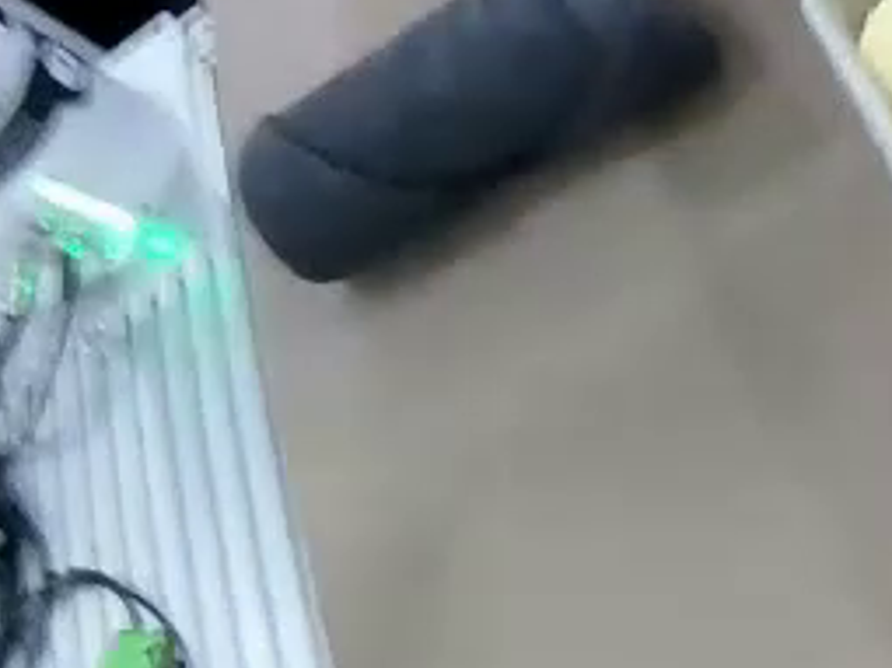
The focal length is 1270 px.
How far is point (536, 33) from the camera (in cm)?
50.8
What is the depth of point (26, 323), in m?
0.969
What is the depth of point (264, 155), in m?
0.553
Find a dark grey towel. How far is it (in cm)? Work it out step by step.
Pixel: (561, 50)
Opposite edges: (423, 20), (510, 180)
Apparent span = sqrt((510 - 423)**2 + (180 - 20)**2) = 182 px
True span ~ 7.9 cm
Distance from the camera = focal length * true span / apparent span = 1270 * 7.9 / 182 = 55.1 cm
